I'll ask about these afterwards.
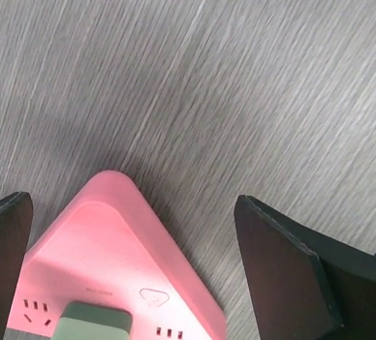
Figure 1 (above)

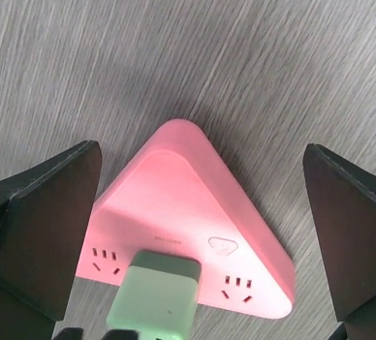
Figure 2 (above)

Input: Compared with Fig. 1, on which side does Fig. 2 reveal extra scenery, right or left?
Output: Left.
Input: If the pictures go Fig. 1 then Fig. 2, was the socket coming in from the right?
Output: No.
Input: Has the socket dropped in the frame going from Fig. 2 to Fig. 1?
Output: Yes.
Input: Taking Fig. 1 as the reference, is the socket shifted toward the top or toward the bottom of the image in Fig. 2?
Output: Toward the top.
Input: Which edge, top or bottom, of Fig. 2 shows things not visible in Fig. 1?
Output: Bottom.
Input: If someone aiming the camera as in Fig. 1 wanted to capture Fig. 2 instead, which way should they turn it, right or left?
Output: Left.
